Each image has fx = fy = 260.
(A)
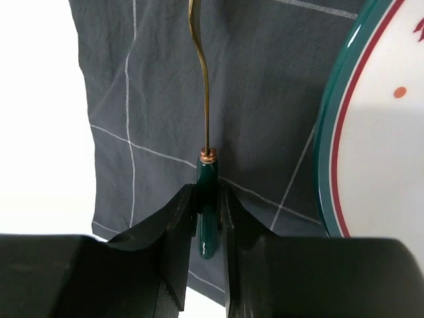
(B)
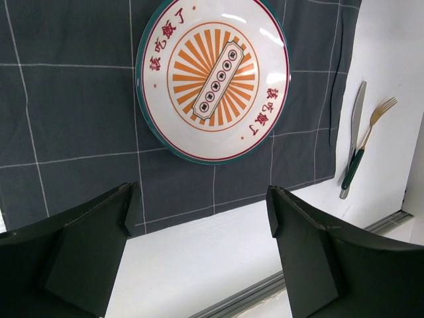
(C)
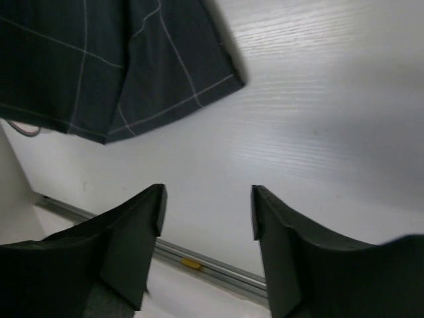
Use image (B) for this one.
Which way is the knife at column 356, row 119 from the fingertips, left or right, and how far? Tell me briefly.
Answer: Roughly 26.0cm right for the knife at column 356, row 119.
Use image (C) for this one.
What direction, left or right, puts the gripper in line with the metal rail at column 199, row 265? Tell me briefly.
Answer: Left!
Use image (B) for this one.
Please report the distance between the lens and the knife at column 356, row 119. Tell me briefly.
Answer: The knife at column 356, row 119 sits about 45.9cm away.
